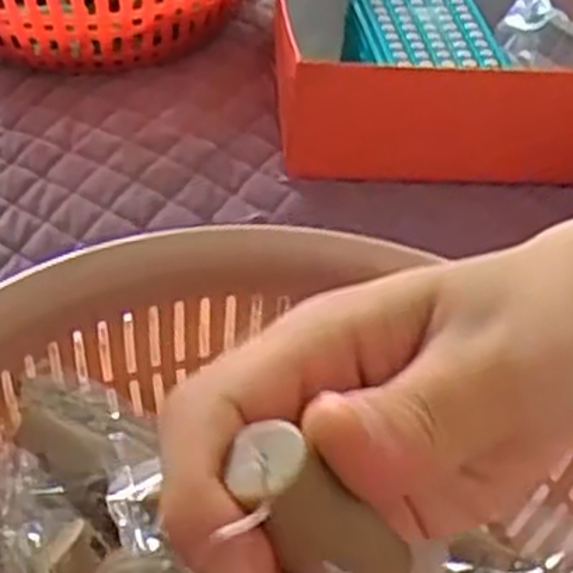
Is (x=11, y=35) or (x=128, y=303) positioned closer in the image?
(x=128, y=303)

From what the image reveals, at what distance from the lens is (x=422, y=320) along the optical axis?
0.663 feet

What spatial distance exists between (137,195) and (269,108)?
0.14m

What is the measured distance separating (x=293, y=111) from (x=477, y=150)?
5.40 inches

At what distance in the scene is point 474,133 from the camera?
688mm

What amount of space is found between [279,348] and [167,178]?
0.52 metres

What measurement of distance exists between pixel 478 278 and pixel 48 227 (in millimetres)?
505

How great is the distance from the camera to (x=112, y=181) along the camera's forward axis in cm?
69.5

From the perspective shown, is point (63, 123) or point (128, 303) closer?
point (128, 303)

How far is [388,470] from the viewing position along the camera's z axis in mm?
174

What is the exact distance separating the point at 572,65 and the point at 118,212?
32.3 centimetres

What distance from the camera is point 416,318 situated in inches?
7.95

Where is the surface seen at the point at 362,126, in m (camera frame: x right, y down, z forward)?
(0.049, -0.104, 0.664)

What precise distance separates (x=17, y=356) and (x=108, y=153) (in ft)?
1.28

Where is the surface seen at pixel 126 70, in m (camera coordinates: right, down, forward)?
(-0.123, -0.166, 0.776)

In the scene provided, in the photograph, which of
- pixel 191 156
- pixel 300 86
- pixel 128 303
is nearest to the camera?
pixel 128 303

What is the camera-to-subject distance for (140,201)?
686 millimetres

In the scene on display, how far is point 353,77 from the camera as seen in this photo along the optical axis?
645mm

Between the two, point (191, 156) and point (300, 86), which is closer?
point (300, 86)

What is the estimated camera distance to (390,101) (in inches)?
25.89

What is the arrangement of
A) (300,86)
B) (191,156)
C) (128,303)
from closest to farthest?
(128,303) < (300,86) < (191,156)

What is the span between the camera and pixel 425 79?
65.7 cm

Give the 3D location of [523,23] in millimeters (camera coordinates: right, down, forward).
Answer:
(170, -190, 735)
